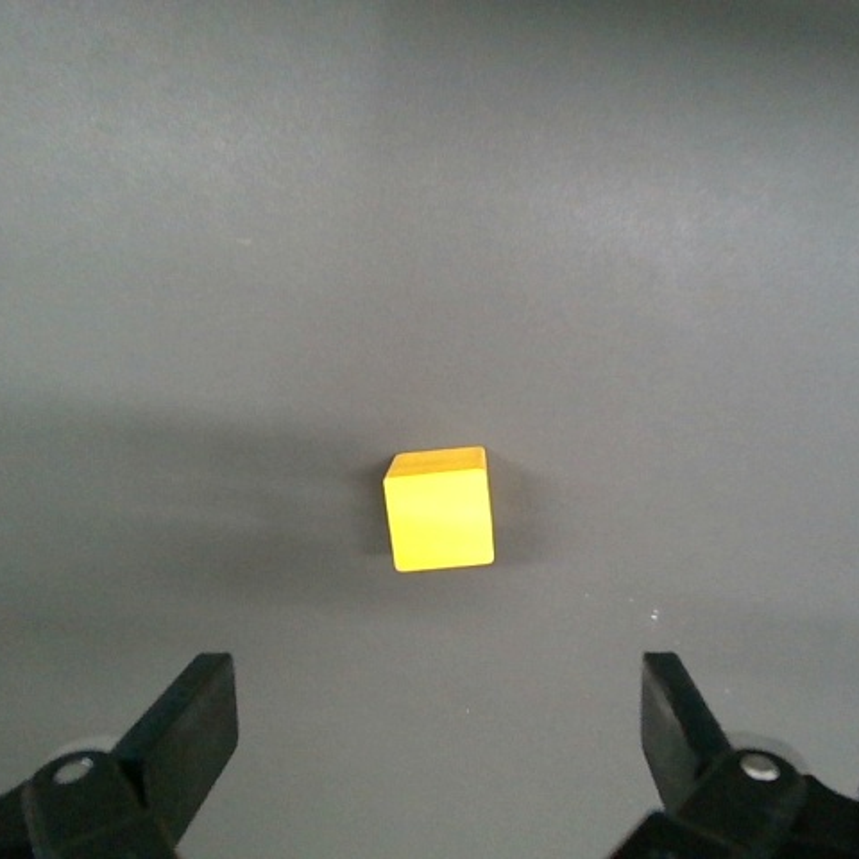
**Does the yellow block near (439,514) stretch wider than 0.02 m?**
yes

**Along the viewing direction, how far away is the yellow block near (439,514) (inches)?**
Looks like 13.3 in.

